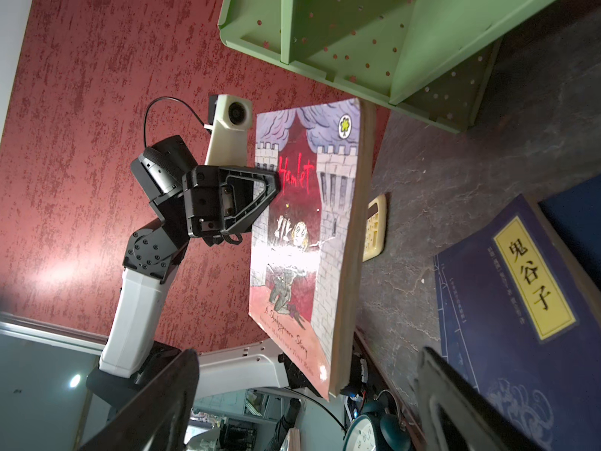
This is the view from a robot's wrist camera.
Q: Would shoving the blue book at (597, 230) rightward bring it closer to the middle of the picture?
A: No.
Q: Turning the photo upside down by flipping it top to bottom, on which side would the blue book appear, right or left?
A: Right.
